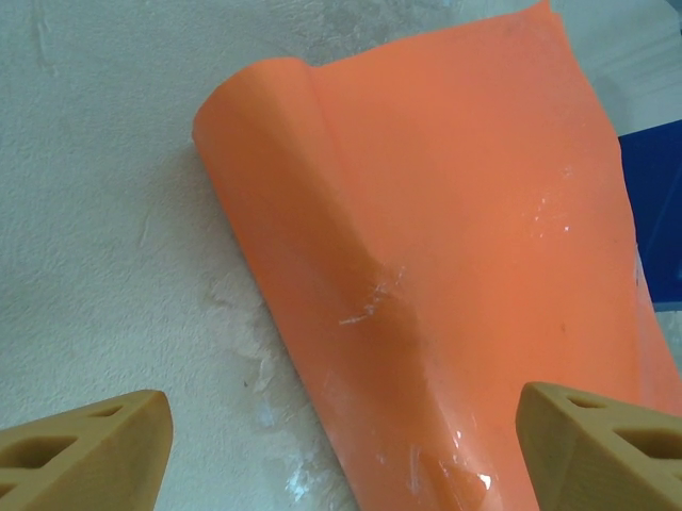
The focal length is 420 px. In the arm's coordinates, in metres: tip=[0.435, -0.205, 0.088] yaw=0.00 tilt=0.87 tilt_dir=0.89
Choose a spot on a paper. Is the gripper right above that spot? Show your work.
Paper: at (448, 213)
Where the gripper would land: (224, 375)
Offset right in the picture ≈ 0.039 m
Offset up in the picture ≈ 0.051 m
Picture right, in the arm's axes = (cos(yaw), sin(yaw)) = (cos(0.00), sin(0.00)) = (1.000, 0.000)
Picture up, in the arm's axes = (-sin(yaw), cos(yaw)) = (0.000, 1.000)
Move = offset right × picture right + offset up × picture up = 0.039 × (1.000, 0.000) + 0.051 × (0.000, 1.000) = (0.039, 0.051) m
Goal = tip + move = (0.435, -0.205) + (0.039, 0.051) = (0.474, -0.154) m
Distance to move = √(0.039² + 0.051²) = 0.064 m
Lined up (within 0.02 m)? 0.064 ≥ 0.02, so no
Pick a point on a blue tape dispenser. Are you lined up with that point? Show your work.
Blue tape dispenser: at (652, 213)
Where the gripper would land: (224, 375)
Offset right in the picture ≈ 0.334 m
Offset up in the picture ≈ 0.109 m
Picture right, in the arm's axes = (cos(yaw), sin(yaw)) = (cos(0.00), sin(0.00)) = (1.000, 0.000)
Picture up, in the arm's axes = (-sin(yaw), cos(yaw)) = (0.000, 1.000)
Move = offset right × picture right + offset up × picture up = 0.334 × (1.000, 0.000) + 0.109 × (0.000, 1.000) = (0.334, 0.109) m
Goal = tip + move = (0.435, -0.205) + (0.334, 0.109) = (0.769, -0.096) m
Distance to move = √(0.334² + 0.109²) = 0.351 m
Lined up (within 0.02 m)? 0.351 ≥ 0.02, so no
